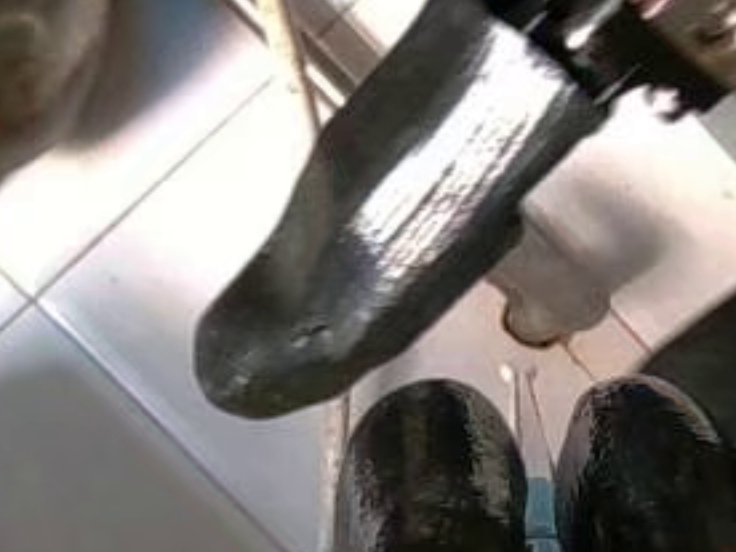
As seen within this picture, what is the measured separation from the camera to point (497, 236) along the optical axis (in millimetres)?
122

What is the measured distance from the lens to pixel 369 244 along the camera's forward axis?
0.410 feet

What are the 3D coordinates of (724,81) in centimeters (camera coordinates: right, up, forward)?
(3.7, 2.0, 11.1)

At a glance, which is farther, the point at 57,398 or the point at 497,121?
the point at 57,398

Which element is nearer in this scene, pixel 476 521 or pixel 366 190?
pixel 476 521

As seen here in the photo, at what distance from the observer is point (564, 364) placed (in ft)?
1.709

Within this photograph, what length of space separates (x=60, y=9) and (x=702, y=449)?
0.417 m

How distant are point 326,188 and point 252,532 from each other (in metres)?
0.406

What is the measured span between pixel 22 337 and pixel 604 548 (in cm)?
48.4

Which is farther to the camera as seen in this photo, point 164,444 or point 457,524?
point 164,444

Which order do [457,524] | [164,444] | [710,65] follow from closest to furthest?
1. [457,524]
2. [710,65]
3. [164,444]

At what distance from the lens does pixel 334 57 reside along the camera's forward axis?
1.785 feet

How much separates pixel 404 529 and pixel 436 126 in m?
0.056

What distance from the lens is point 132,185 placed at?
1.764ft

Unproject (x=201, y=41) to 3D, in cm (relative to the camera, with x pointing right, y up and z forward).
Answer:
(-7.9, 11.1, 54.3)

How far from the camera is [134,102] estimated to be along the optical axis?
54.2cm

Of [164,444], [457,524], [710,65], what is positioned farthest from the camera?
[164,444]

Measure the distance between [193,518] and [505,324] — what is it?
0.175m

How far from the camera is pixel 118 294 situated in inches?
20.82

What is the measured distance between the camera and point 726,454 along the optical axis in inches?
3.13

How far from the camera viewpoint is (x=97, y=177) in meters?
0.537

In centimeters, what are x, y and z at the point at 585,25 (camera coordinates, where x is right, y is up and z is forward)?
(2.2, 2.5, 11.0)
